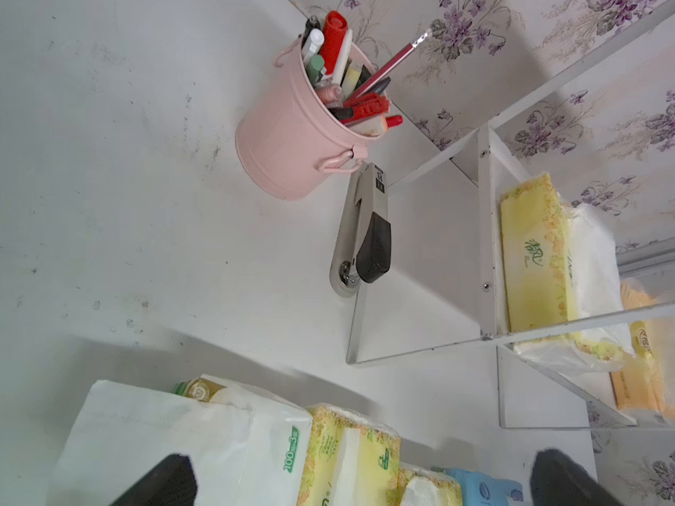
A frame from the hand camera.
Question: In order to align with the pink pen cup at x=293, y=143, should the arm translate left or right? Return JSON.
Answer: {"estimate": "left"}

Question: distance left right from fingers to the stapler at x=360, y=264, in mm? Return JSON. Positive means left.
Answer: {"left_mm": 6}

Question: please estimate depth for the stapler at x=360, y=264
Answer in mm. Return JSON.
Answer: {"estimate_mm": 343}

